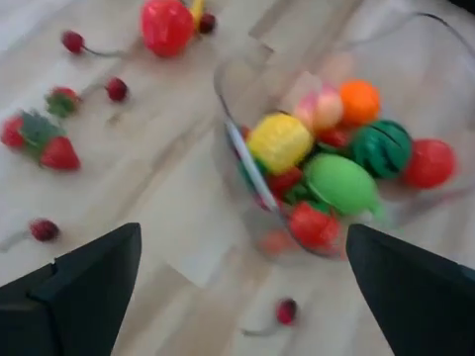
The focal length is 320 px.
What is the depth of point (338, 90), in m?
0.358
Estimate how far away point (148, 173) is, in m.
0.319
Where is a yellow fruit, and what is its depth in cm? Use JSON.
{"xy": [280, 138], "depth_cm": 27.4}
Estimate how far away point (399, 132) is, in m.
0.308
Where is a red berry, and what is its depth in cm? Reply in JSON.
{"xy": [71, 38], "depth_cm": 34.0}
